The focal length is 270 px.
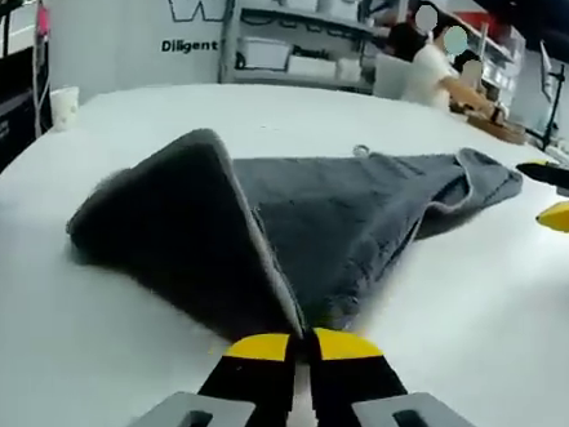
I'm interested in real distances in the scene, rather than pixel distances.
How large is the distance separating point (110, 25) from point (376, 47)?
277.0 cm

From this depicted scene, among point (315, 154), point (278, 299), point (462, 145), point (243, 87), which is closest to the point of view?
point (278, 299)

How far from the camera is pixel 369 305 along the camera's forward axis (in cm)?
17.1

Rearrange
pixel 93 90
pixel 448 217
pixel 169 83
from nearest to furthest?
pixel 448 217
pixel 93 90
pixel 169 83

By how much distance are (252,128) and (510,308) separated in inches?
17.82

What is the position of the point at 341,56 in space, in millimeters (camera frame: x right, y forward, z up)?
(609, 2639, 1752)

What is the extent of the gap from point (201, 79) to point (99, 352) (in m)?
2.661

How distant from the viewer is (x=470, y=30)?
91.10 inches

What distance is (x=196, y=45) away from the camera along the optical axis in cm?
210.7

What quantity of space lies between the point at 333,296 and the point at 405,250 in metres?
0.112

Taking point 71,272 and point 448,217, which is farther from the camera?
point 448,217

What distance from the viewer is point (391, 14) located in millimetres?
2136

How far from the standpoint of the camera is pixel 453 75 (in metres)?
1.303

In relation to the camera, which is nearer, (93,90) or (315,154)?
(315,154)

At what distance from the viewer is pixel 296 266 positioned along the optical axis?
175 millimetres

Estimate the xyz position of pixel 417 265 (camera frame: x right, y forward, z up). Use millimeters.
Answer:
(111, 208, -44)

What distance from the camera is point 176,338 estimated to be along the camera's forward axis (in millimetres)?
136

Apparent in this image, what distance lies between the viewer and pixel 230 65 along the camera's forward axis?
1903mm

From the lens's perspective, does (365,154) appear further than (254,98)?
No

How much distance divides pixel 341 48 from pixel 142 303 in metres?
3.166

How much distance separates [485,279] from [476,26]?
502.3 cm

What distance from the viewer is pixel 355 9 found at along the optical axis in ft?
5.971

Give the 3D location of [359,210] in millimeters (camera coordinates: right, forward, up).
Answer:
(61, 216, 2)
